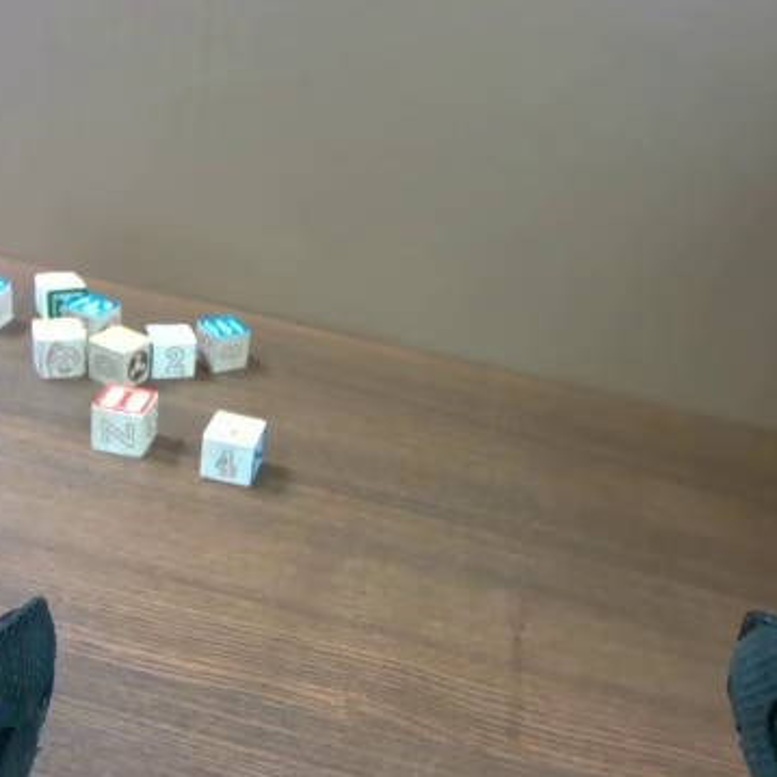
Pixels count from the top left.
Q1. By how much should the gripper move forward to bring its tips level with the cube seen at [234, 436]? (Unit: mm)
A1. 278 mm

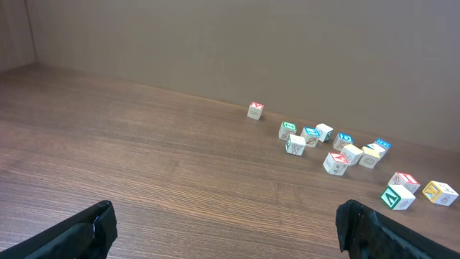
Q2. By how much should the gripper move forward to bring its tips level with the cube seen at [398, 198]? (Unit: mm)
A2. 216 mm

